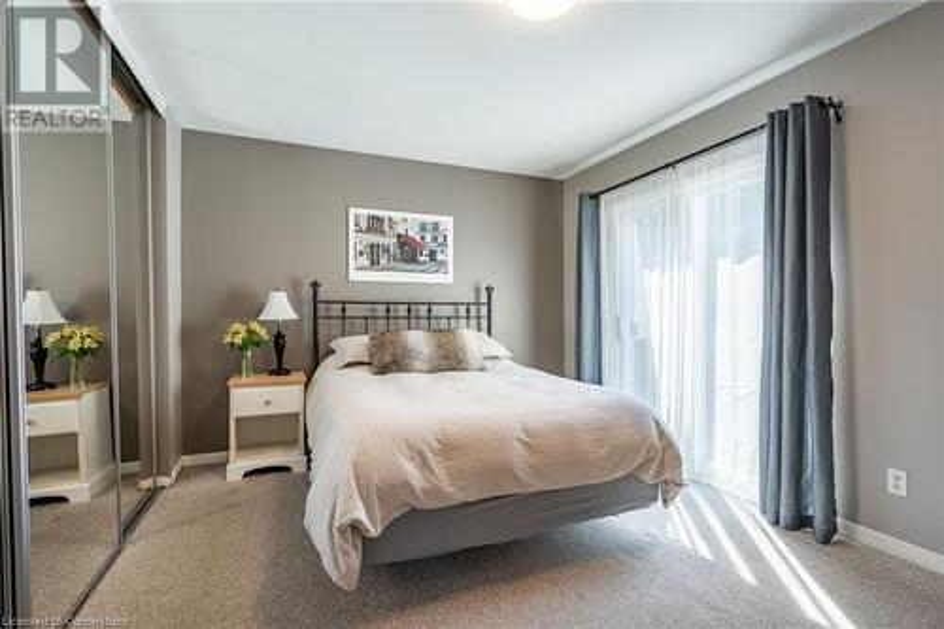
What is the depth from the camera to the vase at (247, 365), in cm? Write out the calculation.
Edge pixels: (246, 350), (247, 377)
Physical size across the line of sight ≈ 20.2 cm
Apparent size = √((247 − 246)² + (377 − 350)²) = 27 px
Focal length ≈ 420 px
Distance from the camera = focal length × physical size / apparent size = 420 × 20.2 / 27 = 314.2 cm
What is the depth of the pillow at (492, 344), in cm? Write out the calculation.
Edge pixels: (476, 333), (507, 358)
Physical size across the line of sight ≈ 32.7 cm
Apparent size = √((507 − 476)² + (358 − 333)²) = 40 px
Distance from the camera = focal length × physical size / apparent size = 420 × 32.7 / 40 = 343.4 cm
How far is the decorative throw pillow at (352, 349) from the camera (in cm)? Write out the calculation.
Edge pixels: (329, 345), (370, 345)
Physical size across the line of sight ≈ 29.7 cm
Apparent size = 370 − 329 = 41 px
Distance from the camera = focal length × physical size / apparent size = 420 × 29.7 / 41 = 304.2 cm
